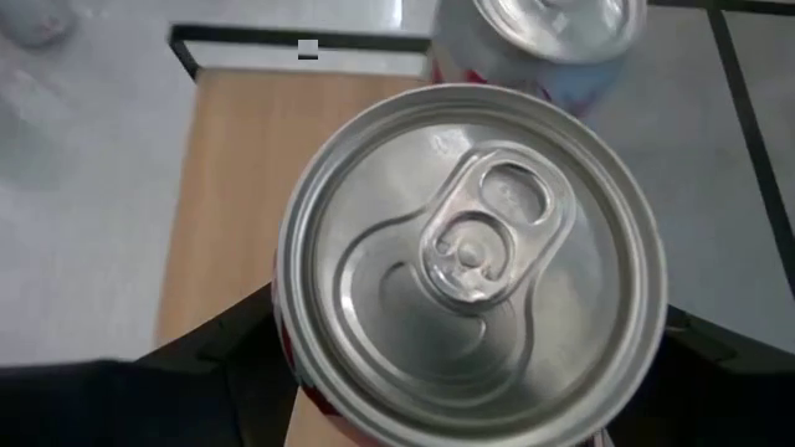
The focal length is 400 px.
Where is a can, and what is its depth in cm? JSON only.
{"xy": [470, 291], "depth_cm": 6.6}
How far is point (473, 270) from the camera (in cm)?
6.7
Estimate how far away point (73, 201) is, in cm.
35.6
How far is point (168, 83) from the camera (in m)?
0.403
